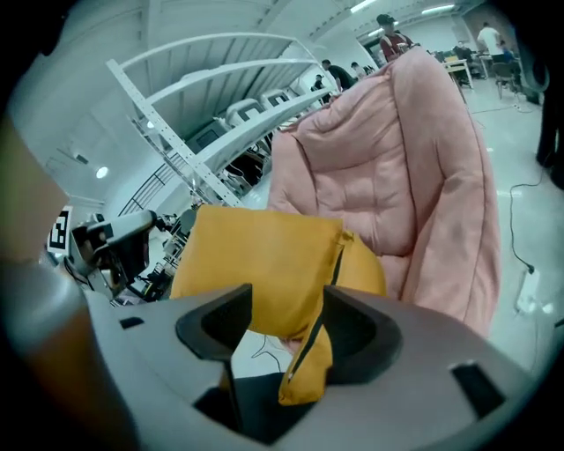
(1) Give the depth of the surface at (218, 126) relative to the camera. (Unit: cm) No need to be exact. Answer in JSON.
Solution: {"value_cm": 65}
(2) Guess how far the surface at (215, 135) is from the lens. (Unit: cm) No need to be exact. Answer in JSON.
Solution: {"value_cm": 65}
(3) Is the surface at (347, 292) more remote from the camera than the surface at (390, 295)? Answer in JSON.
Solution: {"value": false}
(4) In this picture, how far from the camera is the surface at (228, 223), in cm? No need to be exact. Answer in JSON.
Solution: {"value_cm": 39}
